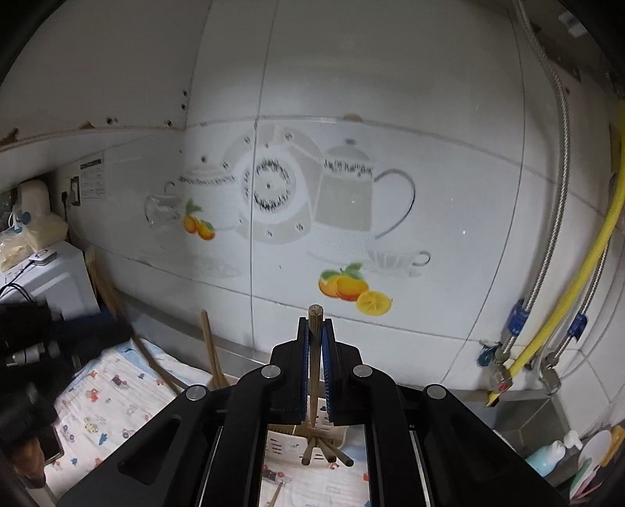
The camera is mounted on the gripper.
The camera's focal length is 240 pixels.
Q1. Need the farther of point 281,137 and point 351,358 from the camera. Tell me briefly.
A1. The more distant is point 281,137.

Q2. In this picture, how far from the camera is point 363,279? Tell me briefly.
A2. Looks like 297 mm.

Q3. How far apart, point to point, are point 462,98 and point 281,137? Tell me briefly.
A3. About 222 mm.

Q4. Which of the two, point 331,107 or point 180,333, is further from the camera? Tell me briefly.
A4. That's point 180,333.

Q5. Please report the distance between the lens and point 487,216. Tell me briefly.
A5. Point 487,216 sits about 224 mm away.

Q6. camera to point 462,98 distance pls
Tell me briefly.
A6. I'd say 181 mm.

